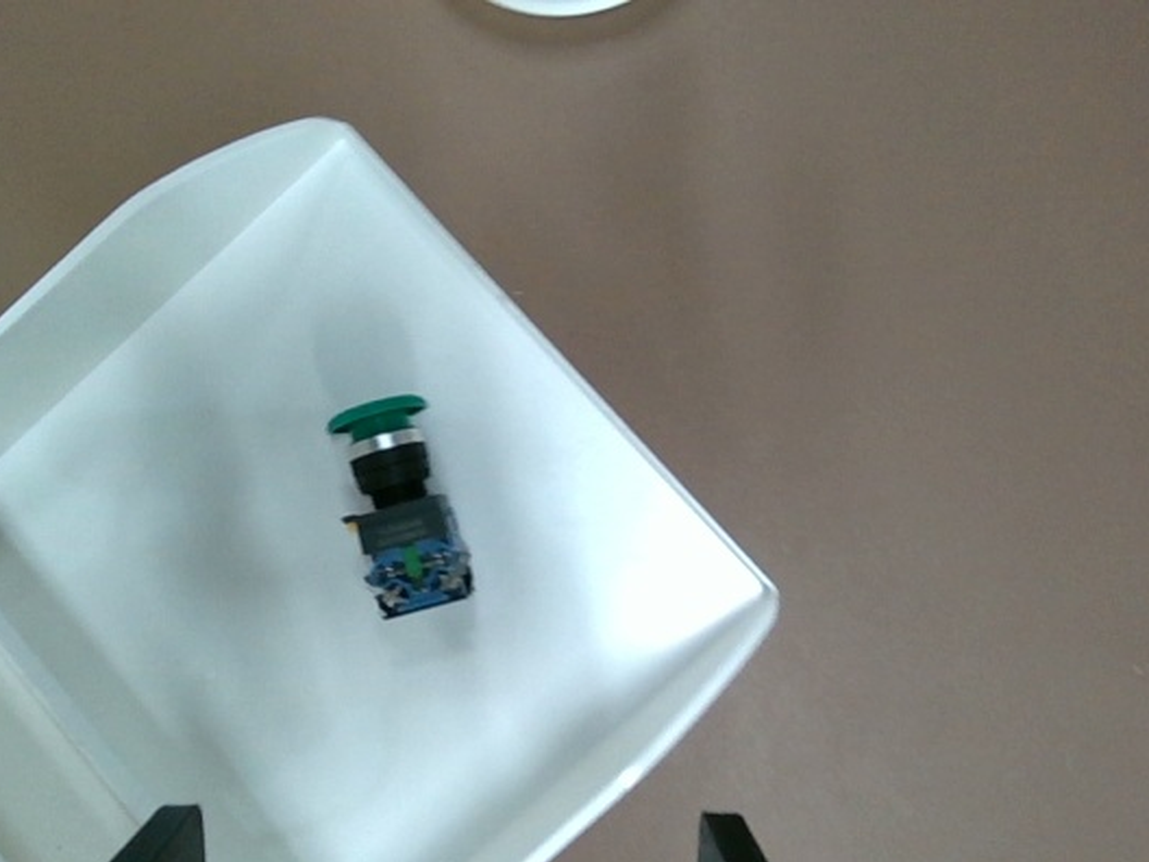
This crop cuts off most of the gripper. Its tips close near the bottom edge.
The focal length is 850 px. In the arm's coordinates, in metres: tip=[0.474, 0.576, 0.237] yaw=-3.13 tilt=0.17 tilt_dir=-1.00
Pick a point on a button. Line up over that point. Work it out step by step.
Button: at (392, 514)
Spot straight below the gripper: (524, 688)
Error right in the image ≈ -0.044 m
Error up in the image ≈ 0.069 m
Image right, in the arm's axes = (cos(yaw), sin(yaw)) = (cos(-3.13), sin(-3.13)) = (-1.000, -0.012)
Image up, in the arm's axes = (-sin(yaw), cos(yaw)) = (0.012, -1.000)
Move = error right × image right + error up × image up = -0.044 × (-1.000, -0.012) + 0.069 × (0.012, -1.000) = (0.045, -0.068) m
Goal = tip + move = (0.474, 0.576) + (0.045, -0.068) = (0.519, 0.508) m
Distance to move = √(0.045² + (-0.068)²) = 0.082 m
Already lined up (within 0.02 m)? 0.082 ≥ 0.02, so no
